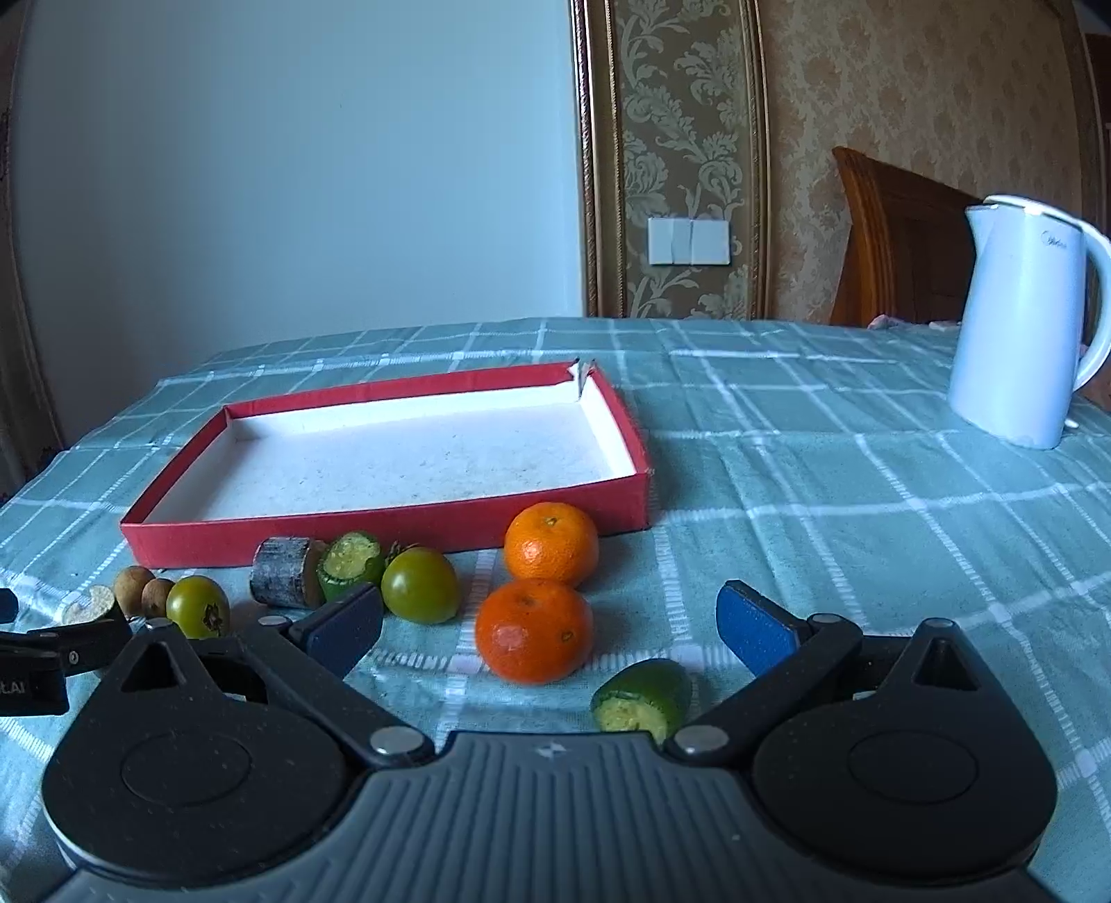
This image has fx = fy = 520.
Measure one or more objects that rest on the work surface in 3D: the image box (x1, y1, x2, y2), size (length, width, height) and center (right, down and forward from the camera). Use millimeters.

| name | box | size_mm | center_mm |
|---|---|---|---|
| green tomato | [381, 547, 460, 624] | [33, 20, 30] | [-58, 61, 216] |

